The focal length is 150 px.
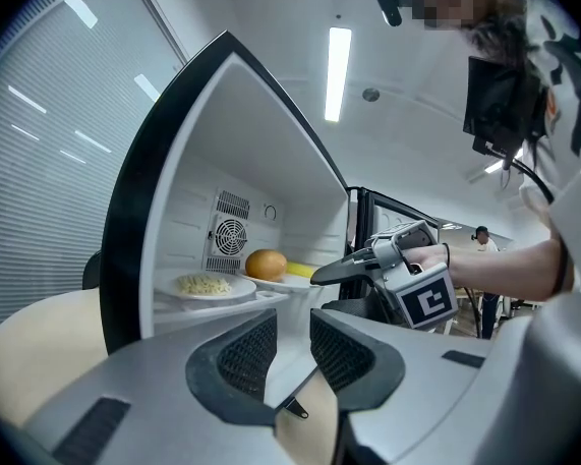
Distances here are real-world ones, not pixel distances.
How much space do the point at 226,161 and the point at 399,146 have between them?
11.795 ft

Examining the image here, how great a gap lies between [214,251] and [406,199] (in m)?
3.30

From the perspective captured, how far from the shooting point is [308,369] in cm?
25.4

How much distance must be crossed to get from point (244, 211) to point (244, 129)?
0.678 ft

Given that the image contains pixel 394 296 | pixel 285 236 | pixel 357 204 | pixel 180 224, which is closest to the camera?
pixel 394 296

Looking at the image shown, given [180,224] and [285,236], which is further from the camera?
[285,236]

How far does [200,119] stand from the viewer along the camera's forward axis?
5.95 inches

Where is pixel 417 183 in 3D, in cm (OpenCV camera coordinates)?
(250.9, -96.4, 243.6)

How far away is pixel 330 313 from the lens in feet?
0.30

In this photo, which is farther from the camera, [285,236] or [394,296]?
[285,236]

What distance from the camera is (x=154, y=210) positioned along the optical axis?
0.07 metres

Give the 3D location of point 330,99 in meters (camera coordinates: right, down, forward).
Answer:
(0.469, -1.592, 1.453)

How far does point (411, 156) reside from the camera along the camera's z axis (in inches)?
95.55

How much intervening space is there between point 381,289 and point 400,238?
7.8 cm

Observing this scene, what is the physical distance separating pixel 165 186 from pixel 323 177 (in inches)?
11.00

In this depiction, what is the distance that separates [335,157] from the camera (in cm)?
267.0

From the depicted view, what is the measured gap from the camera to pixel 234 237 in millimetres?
330

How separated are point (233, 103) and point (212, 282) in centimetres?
21.6

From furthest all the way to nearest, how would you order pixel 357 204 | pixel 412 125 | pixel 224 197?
1. pixel 412 125
2. pixel 357 204
3. pixel 224 197

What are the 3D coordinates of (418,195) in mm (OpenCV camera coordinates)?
(2509, -717, 2443)

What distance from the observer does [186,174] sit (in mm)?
235

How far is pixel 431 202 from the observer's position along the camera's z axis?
7.878 ft

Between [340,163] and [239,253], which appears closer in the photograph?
[239,253]
